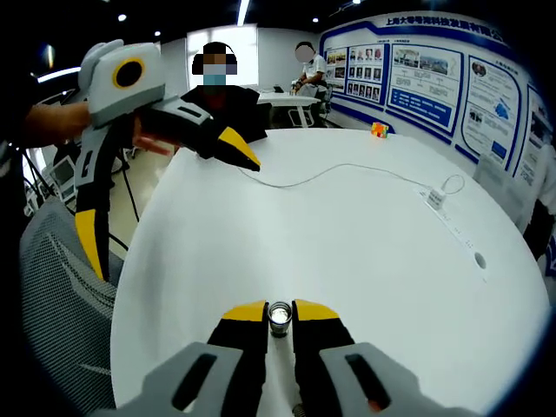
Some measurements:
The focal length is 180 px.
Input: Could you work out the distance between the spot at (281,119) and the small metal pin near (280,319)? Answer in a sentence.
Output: The distance of the spot at (281,119) from the small metal pin near (280,319) is about 2518 mm.
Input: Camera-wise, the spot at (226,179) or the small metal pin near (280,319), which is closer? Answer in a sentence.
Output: The nearer to the camera, of the spot at (226,179) and the small metal pin near (280,319), is the small metal pin near (280,319).
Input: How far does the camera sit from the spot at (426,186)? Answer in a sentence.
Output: The spot at (426,186) appears at a camera distance of 362 mm.
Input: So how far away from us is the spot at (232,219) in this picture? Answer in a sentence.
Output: The camera sees the spot at (232,219) at a depth of 267 mm.
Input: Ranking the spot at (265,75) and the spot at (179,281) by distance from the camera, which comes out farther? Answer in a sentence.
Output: Comparing how far the spot at (265,75) and the spot at (179,281) are from the camera, the farther is the spot at (265,75).
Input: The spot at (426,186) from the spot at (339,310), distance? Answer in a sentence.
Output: In the real scene, the spot at (426,186) and the spot at (339,310) are separated by 411 mm, point to point.
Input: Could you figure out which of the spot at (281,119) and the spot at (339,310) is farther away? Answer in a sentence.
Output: Between the spot at (281,119) and the spot at (339,310), the greater distance from the camera belongs to the spot at (281,119).
